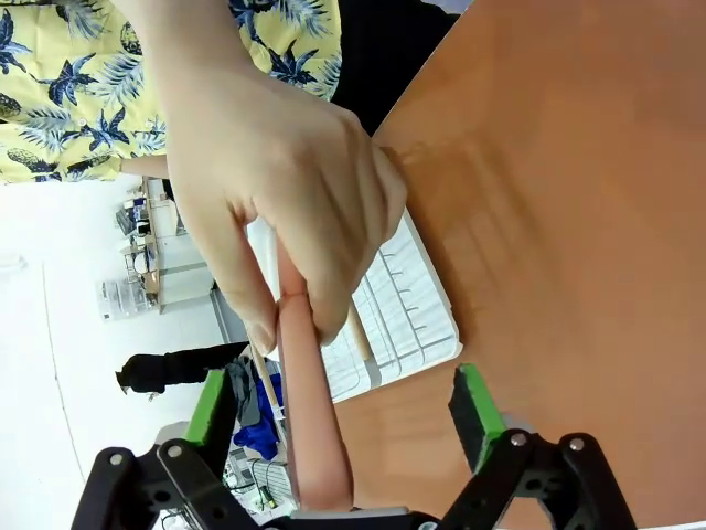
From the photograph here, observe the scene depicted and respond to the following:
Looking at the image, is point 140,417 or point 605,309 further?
point 140,417

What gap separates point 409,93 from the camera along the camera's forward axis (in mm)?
485

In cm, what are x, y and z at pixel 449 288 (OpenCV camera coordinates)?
(11.9, 2.0, 48.9)

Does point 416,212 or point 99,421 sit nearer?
point 416,212

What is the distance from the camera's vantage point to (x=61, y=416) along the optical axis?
3799 mm

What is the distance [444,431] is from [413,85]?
0.479m

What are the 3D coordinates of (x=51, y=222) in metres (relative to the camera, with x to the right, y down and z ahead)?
(-3.947, -0.652, 4.145)

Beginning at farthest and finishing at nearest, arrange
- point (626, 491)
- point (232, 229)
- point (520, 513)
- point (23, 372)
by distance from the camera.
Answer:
point (23, 372) → point (520, 513) → point (626, 491) → point (232, 229)

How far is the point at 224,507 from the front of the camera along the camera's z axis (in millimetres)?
76

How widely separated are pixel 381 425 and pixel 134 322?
5.030 metres

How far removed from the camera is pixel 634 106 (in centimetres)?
25.3

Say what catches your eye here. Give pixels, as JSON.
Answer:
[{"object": "handle", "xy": [314, 431]}]

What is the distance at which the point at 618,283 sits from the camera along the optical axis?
0.300 m

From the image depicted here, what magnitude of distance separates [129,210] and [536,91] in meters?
4.740

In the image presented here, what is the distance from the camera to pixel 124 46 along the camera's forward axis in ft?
1.226

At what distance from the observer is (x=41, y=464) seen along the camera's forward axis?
3382 mm

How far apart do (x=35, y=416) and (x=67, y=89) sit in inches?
205.66

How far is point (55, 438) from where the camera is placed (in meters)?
3.637
